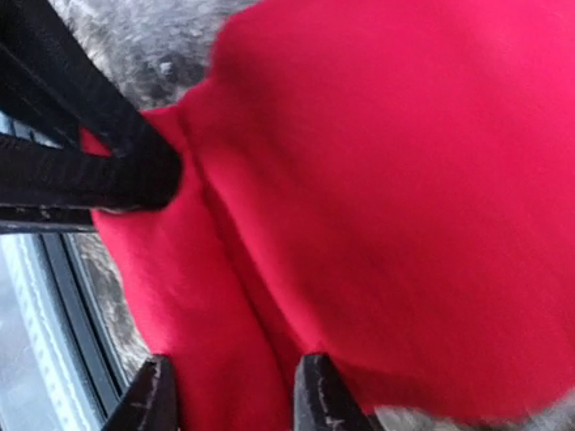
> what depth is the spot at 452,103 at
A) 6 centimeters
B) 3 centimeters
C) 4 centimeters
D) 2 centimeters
A) 6 centimeters
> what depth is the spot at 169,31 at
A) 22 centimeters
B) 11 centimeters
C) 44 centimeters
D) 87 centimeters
B) 11 centimeters
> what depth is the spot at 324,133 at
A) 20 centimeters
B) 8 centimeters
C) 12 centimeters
B) 8 centimeters
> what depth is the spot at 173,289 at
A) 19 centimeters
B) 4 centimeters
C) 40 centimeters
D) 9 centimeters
D) 9 centimeters
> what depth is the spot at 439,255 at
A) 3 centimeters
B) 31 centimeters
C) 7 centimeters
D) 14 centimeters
C) 7 centimeters
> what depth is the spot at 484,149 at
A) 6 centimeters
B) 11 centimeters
A) 6 centimeters
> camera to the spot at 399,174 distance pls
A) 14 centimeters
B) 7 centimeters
B) 7 centimeters
